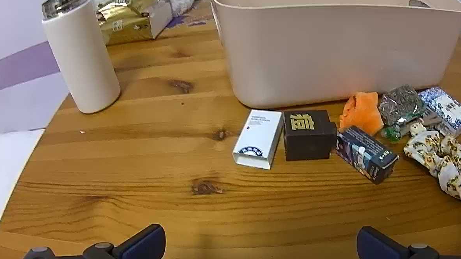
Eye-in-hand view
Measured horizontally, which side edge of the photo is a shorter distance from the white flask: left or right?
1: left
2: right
1
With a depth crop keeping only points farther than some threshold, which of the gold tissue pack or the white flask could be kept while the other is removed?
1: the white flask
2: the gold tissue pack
2
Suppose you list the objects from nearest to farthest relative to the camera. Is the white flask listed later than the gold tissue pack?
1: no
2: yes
1
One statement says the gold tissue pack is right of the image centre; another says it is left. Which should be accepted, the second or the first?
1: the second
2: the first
1
